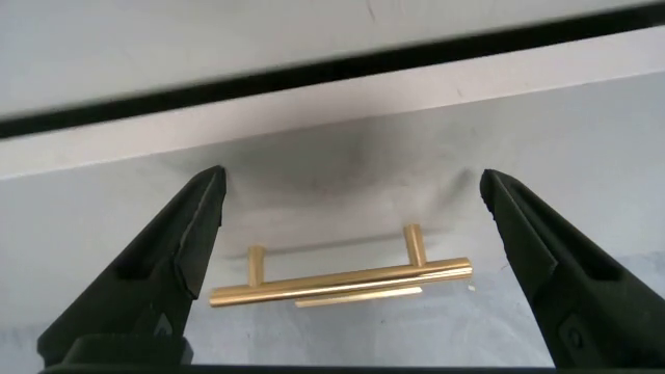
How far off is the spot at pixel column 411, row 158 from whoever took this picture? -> It's about 0.159m away.
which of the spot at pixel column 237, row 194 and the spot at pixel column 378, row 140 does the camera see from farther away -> Looks like the spot at pixel column 237, row 194.
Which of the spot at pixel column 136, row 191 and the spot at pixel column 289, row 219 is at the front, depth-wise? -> The spot at pixel column 136, row 191.
